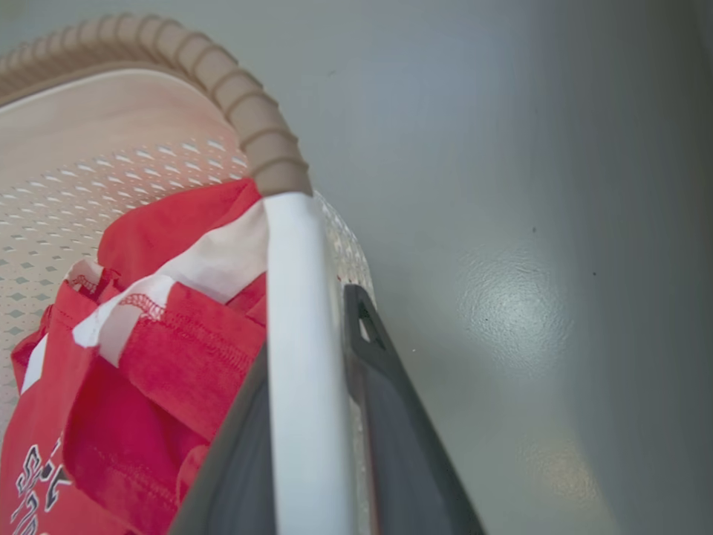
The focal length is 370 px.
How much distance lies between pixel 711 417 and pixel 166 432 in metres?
0.248

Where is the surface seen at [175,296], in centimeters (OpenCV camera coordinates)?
(-6.7, 1.1, 12.8)

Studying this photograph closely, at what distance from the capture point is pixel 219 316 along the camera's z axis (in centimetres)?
12.7

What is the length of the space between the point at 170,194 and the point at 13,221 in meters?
0.098

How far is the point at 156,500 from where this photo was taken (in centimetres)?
12.0

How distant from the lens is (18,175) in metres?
0.161

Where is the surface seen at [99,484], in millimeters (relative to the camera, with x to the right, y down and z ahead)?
(-88, 75, 113)

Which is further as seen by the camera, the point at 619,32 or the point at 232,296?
the point at 619,32

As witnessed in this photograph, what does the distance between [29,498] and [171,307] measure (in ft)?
0.379

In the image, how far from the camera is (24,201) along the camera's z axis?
0.174m

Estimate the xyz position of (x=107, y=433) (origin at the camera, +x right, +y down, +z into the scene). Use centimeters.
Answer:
(-8.9, 6.0, 11.9)

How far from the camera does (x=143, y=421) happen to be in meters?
0.126

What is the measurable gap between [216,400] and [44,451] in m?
0.093

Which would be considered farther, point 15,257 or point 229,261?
point 15,257

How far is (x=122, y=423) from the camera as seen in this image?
12.3 cm

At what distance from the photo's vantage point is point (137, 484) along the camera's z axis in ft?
0.389

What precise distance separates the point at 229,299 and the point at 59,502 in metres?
0.103

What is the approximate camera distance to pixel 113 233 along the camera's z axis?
7.29 inches

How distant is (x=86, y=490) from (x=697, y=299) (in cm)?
27.6

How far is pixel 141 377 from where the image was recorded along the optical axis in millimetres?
123
